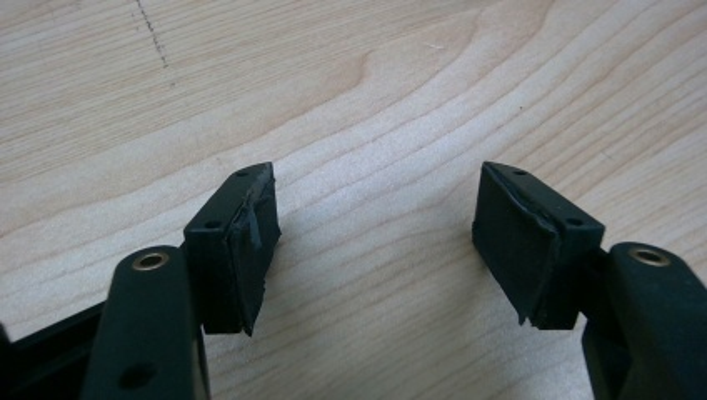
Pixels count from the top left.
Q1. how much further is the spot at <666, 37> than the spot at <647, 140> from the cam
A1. approx. 22 mm

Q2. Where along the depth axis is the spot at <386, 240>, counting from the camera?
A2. approx. 106 mm

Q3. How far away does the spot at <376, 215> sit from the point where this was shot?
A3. approx. 109 mm

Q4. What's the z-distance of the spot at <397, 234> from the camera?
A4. approx. 107 mm

